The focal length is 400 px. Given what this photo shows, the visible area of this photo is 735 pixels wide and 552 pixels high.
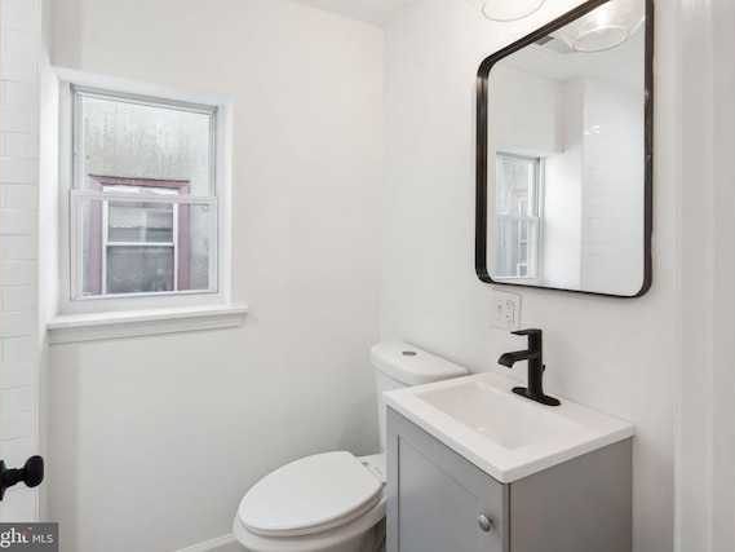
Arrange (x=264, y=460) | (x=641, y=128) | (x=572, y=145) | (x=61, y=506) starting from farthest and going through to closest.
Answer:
(x=264, y=460), (x=61, y=506), (x=572, y=145), (x=641, y=128)

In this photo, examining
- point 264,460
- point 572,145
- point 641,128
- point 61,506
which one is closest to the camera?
point 641,128

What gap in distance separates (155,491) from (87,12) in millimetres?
1757

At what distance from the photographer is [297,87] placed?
1769 millimetres

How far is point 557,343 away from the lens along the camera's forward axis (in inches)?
44.6

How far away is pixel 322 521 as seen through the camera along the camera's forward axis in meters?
1.22

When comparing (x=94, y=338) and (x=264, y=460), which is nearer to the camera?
(x=94, y=338)

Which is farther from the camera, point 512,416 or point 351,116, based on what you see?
point 351,116

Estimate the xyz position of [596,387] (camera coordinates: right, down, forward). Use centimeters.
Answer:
(60, 29, 103)

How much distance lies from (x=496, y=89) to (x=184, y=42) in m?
1.19

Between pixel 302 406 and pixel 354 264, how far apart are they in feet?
2.28

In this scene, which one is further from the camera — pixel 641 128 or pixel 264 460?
pixel 264 460

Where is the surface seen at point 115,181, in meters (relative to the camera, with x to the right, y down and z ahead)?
(-1.00, -0.38, 1.64)

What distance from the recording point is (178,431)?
162cm

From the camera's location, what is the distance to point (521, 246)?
4.15ft

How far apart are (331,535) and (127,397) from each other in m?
0.91

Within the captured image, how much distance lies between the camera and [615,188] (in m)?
0.98

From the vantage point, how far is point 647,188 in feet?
2.96

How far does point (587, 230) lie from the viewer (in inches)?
41.8

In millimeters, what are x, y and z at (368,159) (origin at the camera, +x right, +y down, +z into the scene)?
(10, -563, 1941)

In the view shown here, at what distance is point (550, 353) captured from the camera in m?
1.15

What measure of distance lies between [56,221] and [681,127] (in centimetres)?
184

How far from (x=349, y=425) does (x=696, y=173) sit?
1709 millimetres
